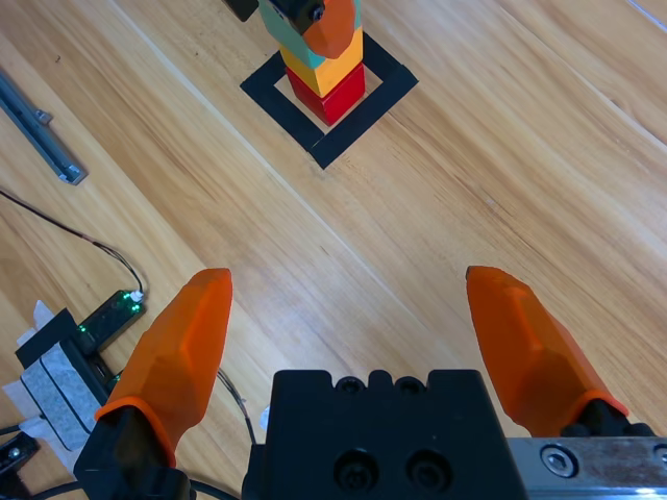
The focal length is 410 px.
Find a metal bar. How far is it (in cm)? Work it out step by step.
Location: (33, 120)
Edge pixels: (27, 137), (51, 117)
Apparent size = sqrt((51 - 27)^2 + (137 - 117)^2) = 31 px
True size: about 2.7 cm
Distance from the camera = focal length * true size / apparent size = 410 * 2.7 / 31 = 35.7 cm
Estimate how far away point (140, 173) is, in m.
0.34
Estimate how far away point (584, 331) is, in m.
0.29
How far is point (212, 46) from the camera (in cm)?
34.0
